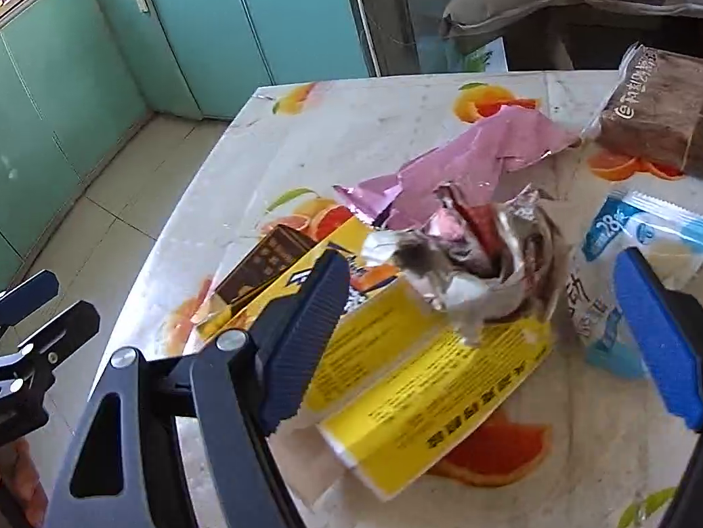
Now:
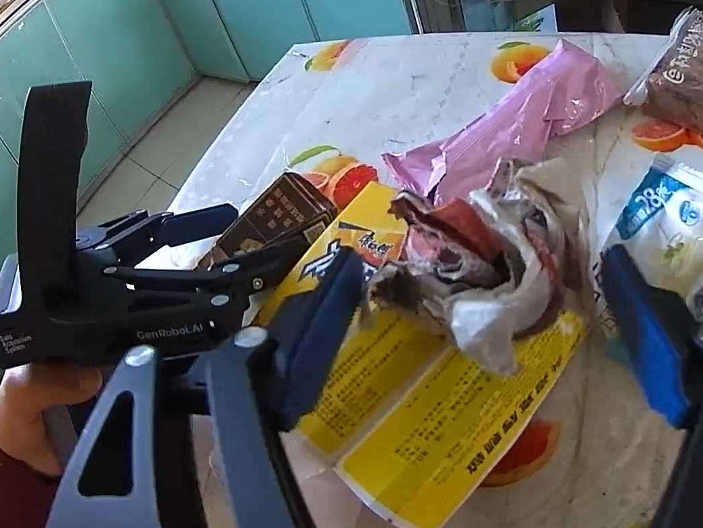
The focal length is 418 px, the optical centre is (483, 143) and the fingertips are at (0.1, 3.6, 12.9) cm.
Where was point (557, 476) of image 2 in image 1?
[556, 470]
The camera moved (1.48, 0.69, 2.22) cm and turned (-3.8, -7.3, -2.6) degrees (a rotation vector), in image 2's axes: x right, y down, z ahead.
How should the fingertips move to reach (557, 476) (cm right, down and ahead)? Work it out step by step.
Same point in image 1: (556, 470)
Lens distortion: too large to triangulate
Estimated depth ≈ 12.1 cm
Right of the camera ≈ 2.9 cm
Down from the camera ≈ 12.8 cm
Offset = (right, down, depth) - fingertips = (2.9, 12.8, 12.1) - (0.1, 3.6, 12.9) = (2.8, 9.2, -0.8) cm
Between the fingers? no
